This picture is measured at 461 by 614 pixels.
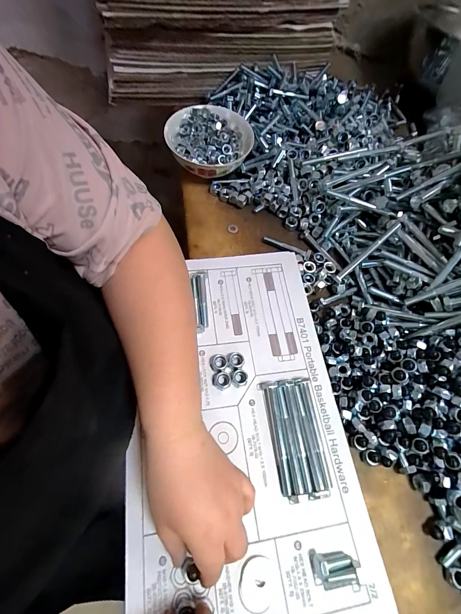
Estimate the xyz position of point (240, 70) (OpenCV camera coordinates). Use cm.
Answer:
(1.7, -41.1, 52.5)

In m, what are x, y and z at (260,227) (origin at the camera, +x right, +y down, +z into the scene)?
(0.045, -0.119, 0.460)

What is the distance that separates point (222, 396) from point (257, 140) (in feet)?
1.298

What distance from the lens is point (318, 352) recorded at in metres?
0.372

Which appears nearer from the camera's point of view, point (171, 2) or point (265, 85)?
point (171, 2)

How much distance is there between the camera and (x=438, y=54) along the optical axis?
0.600 metres

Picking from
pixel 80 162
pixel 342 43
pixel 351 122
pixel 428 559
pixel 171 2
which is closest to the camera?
pixel 80 162

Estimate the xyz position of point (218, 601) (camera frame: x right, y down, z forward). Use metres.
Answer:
(-0.010, 0.243, 0.262)

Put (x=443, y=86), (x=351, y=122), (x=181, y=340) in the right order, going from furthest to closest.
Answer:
1. (x=443, y=86)
2. (x=351, y=122)
3. (x=181, y=340)

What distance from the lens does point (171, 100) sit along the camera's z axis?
546mm

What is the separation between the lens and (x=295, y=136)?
51.2 centimetres

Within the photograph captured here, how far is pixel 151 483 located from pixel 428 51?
94.0 cm

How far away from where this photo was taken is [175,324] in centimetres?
25.2

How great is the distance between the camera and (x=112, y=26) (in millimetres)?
434

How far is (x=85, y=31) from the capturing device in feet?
2.091

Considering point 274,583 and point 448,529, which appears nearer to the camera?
point 274,583

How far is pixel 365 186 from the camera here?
0.435 meters

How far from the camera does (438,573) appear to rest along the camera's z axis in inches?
11.90

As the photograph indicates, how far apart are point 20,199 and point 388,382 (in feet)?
1.230

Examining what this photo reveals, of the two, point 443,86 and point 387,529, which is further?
point 443,86

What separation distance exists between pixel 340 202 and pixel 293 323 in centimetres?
19.4

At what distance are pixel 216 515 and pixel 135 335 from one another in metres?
0.144

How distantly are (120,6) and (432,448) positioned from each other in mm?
668
